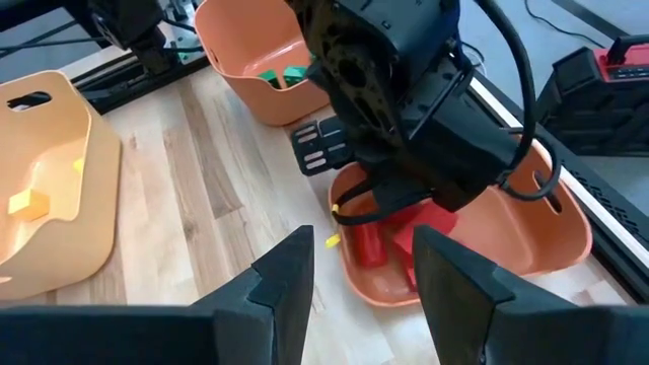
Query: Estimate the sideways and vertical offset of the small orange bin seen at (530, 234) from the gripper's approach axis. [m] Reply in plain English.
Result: To center the small orange bin seen at (530, 234) on the tool axis, the gripper moves 0.20 m right and 0.11 m down.
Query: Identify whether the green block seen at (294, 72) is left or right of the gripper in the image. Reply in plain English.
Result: To grasp the green block seen at (294, 72), the jaws have to slide left.
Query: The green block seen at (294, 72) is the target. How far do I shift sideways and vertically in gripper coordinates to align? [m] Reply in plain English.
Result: The alignment correction needed for the green block seen at (294, 72) in the gripper's own frame is 0.06 m left and 0.04 m up.
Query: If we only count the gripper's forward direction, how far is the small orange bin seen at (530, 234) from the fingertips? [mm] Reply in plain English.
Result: To be level with the small orange bin seen at (530, 234), the gripper must still advance 205 mm.
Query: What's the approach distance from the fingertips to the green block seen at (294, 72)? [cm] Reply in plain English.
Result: To be level with the green block seen at (294, 72), the gripper must still advance 41 cm.
